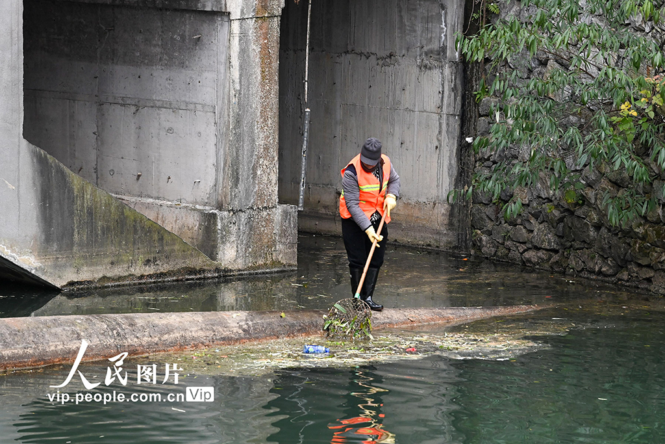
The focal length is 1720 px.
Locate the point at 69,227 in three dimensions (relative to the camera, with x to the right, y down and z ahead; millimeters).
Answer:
(-2925, 65, 19156)

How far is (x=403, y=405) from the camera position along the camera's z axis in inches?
483

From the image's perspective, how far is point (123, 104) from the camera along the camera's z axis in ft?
74.5

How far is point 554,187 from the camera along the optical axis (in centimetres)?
1943

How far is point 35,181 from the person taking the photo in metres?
18.4

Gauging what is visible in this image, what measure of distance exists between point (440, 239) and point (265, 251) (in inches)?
166

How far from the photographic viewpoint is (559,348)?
15347 mm

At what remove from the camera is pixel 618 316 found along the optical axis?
17824 millimetres

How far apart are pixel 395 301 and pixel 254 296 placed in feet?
5.32

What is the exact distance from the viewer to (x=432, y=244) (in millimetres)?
25655

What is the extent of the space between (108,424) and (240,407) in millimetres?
1140

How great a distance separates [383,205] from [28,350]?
4.45 m

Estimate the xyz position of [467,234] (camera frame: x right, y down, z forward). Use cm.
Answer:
(197, 18, 2510)

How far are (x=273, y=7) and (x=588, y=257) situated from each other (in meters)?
5.09

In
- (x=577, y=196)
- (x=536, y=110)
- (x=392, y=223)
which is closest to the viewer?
(x=536, y=110)

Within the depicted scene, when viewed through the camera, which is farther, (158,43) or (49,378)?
(158,43)

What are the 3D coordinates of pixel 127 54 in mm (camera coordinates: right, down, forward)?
(-2662, -2177, 22406)

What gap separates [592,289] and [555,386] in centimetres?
746

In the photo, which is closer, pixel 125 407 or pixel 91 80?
pixel 125 407

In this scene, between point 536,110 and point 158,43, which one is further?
point 158,43

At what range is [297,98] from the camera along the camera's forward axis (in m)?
28.6

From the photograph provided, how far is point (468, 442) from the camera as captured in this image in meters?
11.1

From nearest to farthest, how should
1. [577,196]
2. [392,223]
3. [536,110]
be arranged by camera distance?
[536,110] < [577,196] < [392,223]
